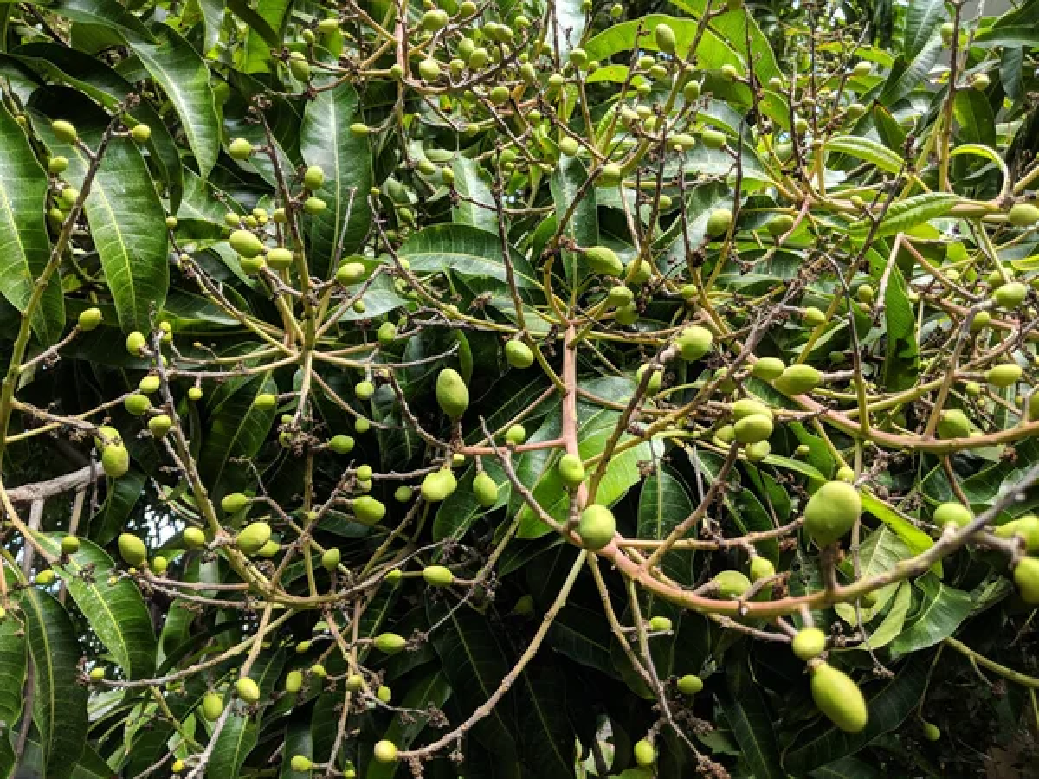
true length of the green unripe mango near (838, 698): 33 millimetres
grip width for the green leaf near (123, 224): 49 millimetres
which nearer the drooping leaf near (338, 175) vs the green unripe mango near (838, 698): the green unripe mango
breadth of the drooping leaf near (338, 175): 49 millimetres
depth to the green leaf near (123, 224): 783 millimetres
